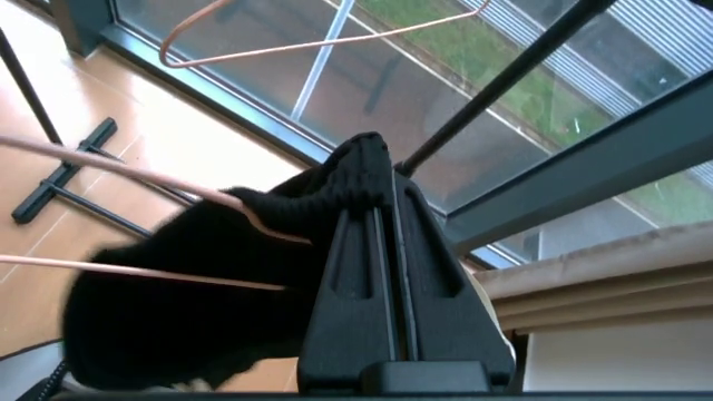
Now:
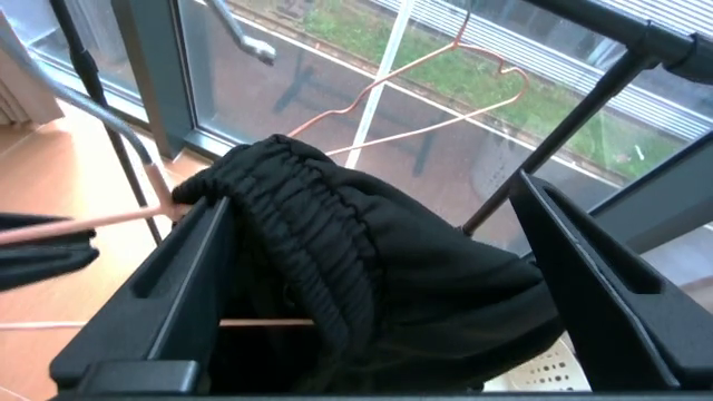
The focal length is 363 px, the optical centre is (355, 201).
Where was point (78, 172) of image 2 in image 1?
out of view
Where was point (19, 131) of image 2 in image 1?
out of view
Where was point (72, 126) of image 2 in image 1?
out of view
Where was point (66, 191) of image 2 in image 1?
out of view
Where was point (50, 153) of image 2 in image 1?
out of view
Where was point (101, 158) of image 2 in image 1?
out of view
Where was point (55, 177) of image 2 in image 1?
out of view
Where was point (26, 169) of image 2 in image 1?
out of view
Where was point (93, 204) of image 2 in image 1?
out of view
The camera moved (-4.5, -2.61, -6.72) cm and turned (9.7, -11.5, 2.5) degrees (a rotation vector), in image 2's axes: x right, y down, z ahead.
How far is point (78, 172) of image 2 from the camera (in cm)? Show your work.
In image 1: out of view, so can't triangulate
Depth by eye ≈ 127.2 cm
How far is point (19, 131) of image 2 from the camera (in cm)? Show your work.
In image 1: out of view, so can't triangulate
Depth by eye ≈ 129.4 cm
